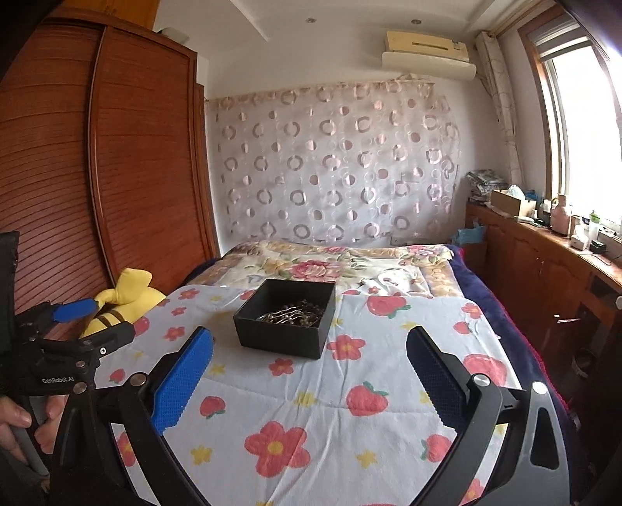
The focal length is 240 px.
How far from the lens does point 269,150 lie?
79.67 inches

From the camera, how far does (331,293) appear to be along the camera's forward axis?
0.373m

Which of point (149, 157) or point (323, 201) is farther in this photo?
point (323, 201)

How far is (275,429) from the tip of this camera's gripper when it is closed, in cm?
17.3

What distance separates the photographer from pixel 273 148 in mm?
2011

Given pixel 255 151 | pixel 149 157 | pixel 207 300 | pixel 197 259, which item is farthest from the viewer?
pixel 255 151

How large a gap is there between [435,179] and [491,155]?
0.715m

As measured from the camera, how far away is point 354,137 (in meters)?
1.862

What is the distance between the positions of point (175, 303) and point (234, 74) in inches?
95.26

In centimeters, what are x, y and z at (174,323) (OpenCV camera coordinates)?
(-26.5, 12.0, 40.6)

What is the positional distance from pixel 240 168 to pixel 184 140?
41.10 inches

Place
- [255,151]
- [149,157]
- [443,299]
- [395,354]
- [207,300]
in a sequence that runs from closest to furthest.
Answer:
1. [395,354]
2. [443,299]
3. [207,300]
4. [149,157]
5. [255,151]

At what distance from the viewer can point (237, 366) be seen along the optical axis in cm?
30.9

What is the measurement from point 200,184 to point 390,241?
1.680 meters

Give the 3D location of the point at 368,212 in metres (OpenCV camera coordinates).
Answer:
(0.529, -0.450, 2.096)

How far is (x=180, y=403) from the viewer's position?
0.232 ft

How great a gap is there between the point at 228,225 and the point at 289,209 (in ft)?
2.236

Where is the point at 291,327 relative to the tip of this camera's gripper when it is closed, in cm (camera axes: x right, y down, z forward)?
(-2.5, 4.7, 17.4)

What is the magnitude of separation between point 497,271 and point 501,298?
0.211 metres

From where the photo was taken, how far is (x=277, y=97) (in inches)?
71.74

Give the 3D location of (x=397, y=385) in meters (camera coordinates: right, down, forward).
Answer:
(0.110, 0.153, 0.256)

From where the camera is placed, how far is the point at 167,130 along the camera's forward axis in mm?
948

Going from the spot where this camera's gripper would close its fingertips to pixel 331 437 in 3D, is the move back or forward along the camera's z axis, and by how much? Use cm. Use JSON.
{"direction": "forward", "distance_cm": 7.2}

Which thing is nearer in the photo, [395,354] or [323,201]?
[395,354]

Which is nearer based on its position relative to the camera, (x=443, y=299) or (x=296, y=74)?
(x=443, y=299)

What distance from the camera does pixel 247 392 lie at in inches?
10.39

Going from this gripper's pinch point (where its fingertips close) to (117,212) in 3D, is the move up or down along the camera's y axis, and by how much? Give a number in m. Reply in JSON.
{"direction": "up", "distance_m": 0.242}
